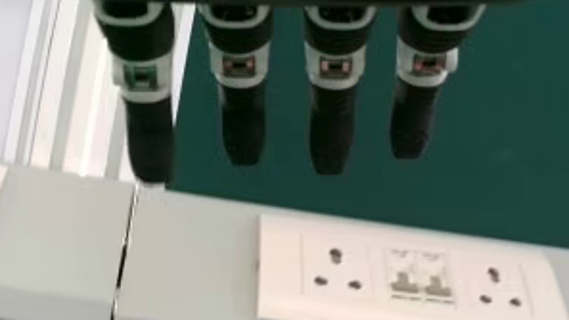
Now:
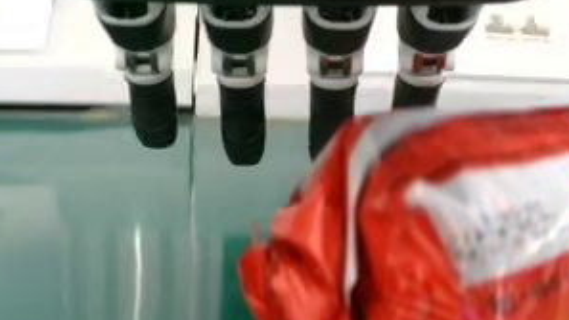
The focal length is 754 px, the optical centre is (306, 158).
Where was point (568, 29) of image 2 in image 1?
[468, 286]
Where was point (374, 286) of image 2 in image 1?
out of view
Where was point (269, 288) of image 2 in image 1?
out of view
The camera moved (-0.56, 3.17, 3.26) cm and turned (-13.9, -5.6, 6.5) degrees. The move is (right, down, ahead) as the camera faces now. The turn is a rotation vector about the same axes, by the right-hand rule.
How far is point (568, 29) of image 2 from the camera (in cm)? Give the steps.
Match in image 1: (468, 286)
Lens distortion: too large to triangulate
Estimated depth ~ 43.6 cm
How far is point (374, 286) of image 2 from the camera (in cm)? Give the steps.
Match in image 1: out of view, so can't triangulate
Estimated depth ~ 10.5 cm
